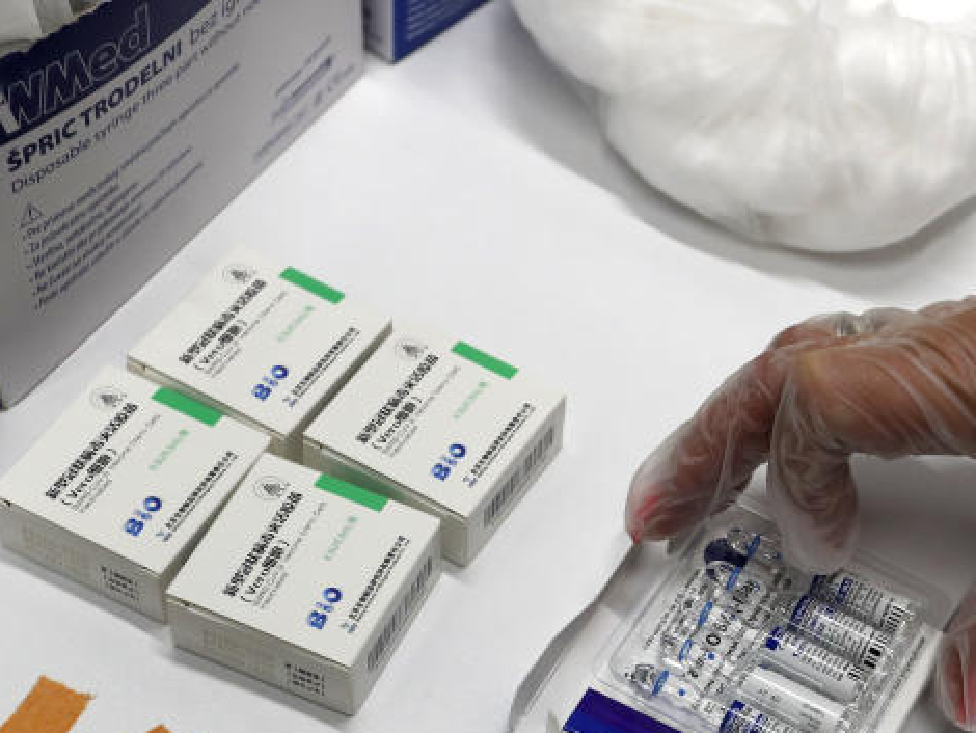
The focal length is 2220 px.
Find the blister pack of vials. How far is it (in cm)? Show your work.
Pixel: (771, 650)
Edge pixels: (626, 626), (904, 675)
Span in pixels = sqrt((904 - 626)**2 + (675 - 626)**2) = 282 px
Physical span ~ 7.0 cm
Distance = focal length * physical span / span in pixels = 2220 * 7.0 / 282 = 55.1 cm
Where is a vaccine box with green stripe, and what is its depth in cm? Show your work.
Pixel: (123, 486)
Edge pixels: (7, 549), (235, 420)
Span in pixels = sqrt((235 - 7)**2 + (549 - 420)**2) = 262 px
Physical span ~ 6.6 cm
Distance = focal length * physical span / span in pixels = 2220 * 6.6 / 262 = 55.9 cm
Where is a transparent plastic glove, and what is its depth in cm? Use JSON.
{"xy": [954, 401], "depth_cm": 54.5}
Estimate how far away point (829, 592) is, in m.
0.564
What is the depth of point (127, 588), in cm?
55.5
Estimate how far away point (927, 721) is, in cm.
57.1
